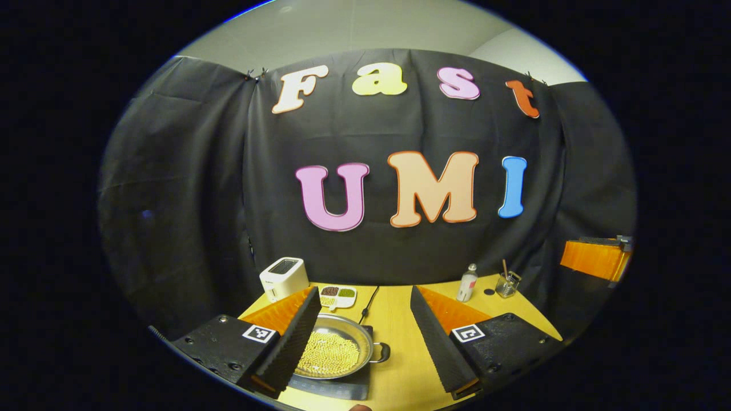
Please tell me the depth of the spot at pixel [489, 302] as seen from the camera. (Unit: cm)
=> 51.4 centimetres
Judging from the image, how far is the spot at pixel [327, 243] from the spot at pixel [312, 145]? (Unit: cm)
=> 47.1 centimetres
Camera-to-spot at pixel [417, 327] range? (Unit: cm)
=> 48.0 centimetres
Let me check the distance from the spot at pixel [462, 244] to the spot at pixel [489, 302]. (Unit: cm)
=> 31.9 centimetres
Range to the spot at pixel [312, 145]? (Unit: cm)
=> 68.1 centimetres
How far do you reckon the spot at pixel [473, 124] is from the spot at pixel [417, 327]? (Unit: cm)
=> 88.1 centimetres
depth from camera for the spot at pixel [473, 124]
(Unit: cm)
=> 55.9 centimetres
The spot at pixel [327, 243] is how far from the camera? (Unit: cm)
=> 75.6 centimetres
